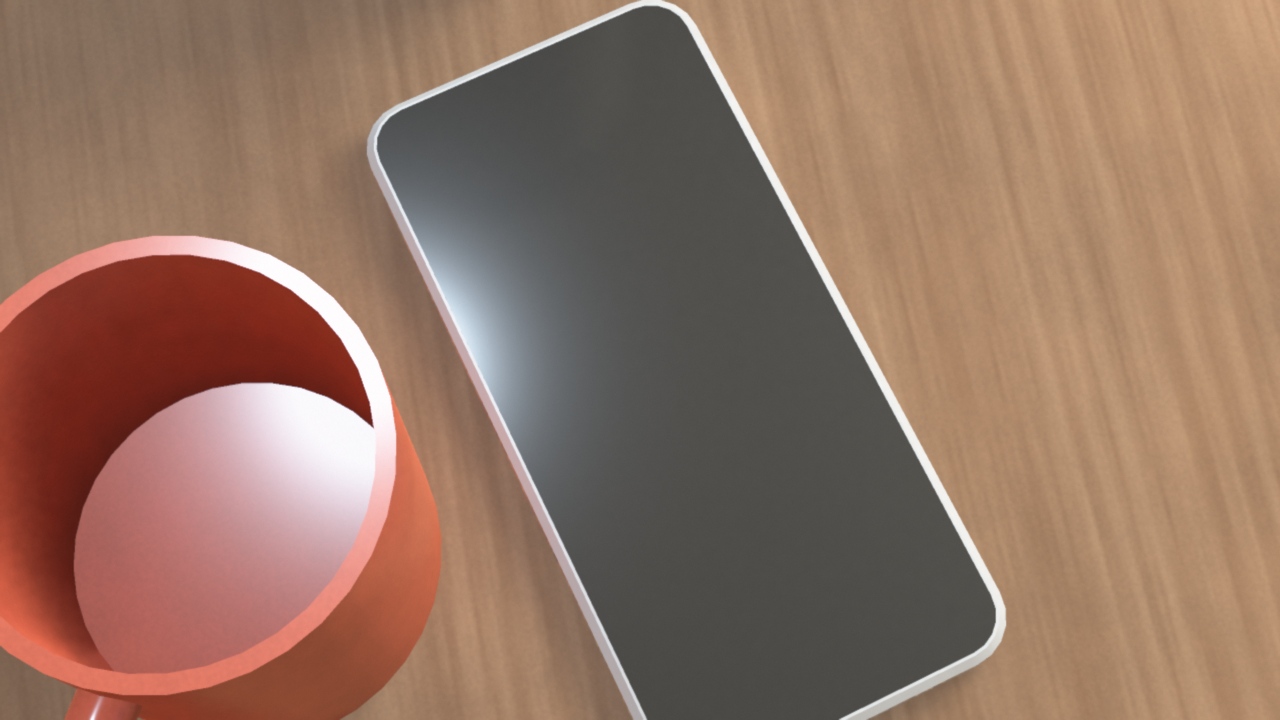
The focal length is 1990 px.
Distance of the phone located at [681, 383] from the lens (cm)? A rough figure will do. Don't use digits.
thirty-six centimetres
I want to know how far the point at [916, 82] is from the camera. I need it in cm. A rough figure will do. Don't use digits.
thirty-nine centimetres
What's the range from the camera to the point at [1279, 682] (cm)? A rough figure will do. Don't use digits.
thirty-six centimetres
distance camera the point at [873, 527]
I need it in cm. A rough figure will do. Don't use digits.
thirty-six centimetres
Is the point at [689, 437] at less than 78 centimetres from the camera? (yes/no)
yes
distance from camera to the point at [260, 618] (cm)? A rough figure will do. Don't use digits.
thirty-six centimetres
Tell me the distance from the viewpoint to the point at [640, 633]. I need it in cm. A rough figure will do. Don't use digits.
thirty-five centimetres
